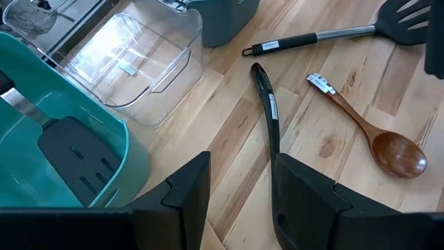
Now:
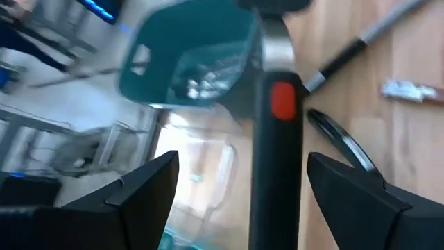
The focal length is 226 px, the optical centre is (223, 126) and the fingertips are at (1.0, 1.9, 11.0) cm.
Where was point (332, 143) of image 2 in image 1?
[259, 94]
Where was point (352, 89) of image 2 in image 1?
[291, 67]
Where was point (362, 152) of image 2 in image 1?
[276, 108]
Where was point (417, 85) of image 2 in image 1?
[328, 85]
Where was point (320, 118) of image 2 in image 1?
[261, 73]
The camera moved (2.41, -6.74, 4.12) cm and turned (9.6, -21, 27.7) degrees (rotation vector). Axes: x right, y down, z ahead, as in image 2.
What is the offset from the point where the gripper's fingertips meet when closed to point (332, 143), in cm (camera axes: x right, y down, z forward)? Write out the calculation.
Same point in image 1: (259, 94)
Lens distortion: small
With the camera's turn undone = (259, 94) rotated by (-9.6, 21, -27.7) degrees = (336, 94)
Shift in y = 94 − 143 = -49 px
Pixels from centre = 94 − 126 = -32 px
Depth = (focal length × move down − pixels from centre × move ahead) / shift = (226 × (-6.74) − (-32) × 4.12) / (-49) = (-1523.24 − (-131.84)) / (-49) = -1391.4 / (-49) = 28.4 cm
Right of the camera = (x − centre x) × depth / focal length = (332 − 223) × 28.4 / 226 = 13.7 cm
Down from the camera = (y − centre y) × depth / focal length = (143 − 126) × 28.4 / 226 = 2.1 cm
Offset = (right, down, depth) − fingertips = (13.7, 2.1, 28.4) − (1.0, 1.9, 11.0) = (12.7, 0.2, 17.4) cm
Between the fingers? no
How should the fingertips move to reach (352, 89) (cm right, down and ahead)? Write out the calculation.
Same point in image 1: (291, 67)
Lens distortion: small
With the camera's turn undone = (291, 67) rotated by (-9.6, 21, -27.7) degrees = (354, 50)
Shift in y = 50 − 89 = -39 px
Pixels from centre = 50 − 126 = -76 px
Depth = (focal length × move down − pixels from centre × move ahead) / shift = (226 × (-6.74) − (-76) × 4.12) / (-39) = (-1523.24 − (-313.12)) / (-39) = -1210.12 / (-39) = 31.0 cm
Right of the camera ≈ 17.9 cm
Down from the camera ≈ -5.1 cm
Offset = (right, down, depth) − fingertips = (17.9, -5.1, 31.0) − (1.0, 1.9, 11.0) = (16.9, -7.0, 20.0) cm
Between the fingers? no
